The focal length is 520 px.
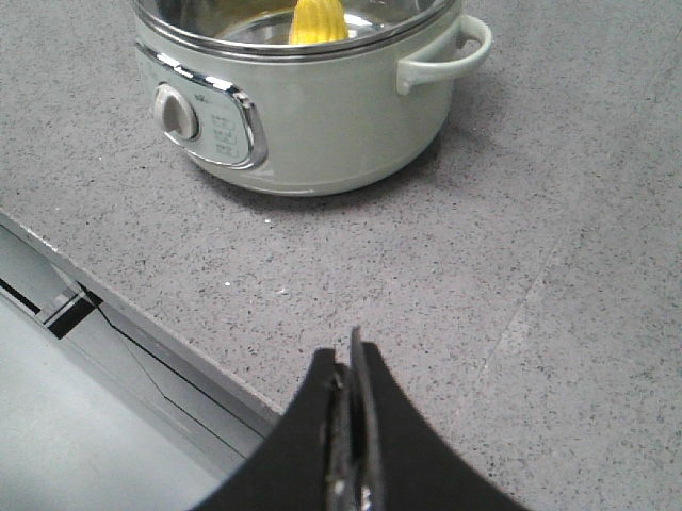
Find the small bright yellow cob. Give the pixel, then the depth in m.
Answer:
[315,21], 0.418 m

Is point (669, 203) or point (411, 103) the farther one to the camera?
point (669, 203)

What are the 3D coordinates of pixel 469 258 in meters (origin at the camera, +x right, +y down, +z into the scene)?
(0.096, 0.011, 0.382)

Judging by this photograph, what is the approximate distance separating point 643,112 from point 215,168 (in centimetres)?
38.2

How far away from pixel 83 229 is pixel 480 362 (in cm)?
31.0

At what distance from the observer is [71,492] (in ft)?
3.59

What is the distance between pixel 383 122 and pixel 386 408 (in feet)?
0.96

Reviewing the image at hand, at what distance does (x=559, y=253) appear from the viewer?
383 millimetres

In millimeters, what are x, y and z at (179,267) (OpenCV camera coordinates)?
(-115, 18, 384)

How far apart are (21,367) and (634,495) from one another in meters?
1.37

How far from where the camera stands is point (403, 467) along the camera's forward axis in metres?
0.07

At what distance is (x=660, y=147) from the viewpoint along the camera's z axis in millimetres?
448

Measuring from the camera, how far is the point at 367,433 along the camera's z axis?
8.3 cm

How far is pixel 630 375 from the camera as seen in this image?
0.33 metres

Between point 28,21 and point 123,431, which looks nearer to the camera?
point 28,21

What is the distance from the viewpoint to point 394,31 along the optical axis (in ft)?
1.02

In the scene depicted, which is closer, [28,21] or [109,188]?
[109,188]

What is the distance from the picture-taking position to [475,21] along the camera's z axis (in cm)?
35.2
